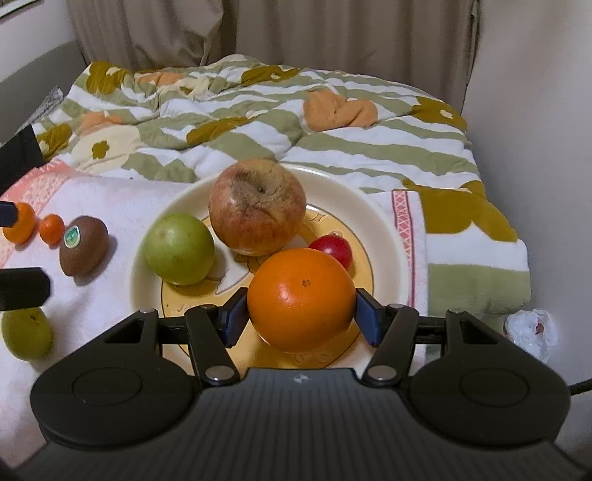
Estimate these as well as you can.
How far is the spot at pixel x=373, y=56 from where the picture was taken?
105.9cm
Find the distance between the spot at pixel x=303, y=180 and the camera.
24.3cm
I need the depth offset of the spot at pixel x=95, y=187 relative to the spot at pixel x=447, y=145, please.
-34.3cm
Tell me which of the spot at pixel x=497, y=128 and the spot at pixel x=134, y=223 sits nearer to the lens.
the spot at pixel x=134, y=223
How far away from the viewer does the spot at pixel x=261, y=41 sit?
109.7cm
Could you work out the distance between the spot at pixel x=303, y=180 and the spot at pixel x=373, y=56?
115.8cm
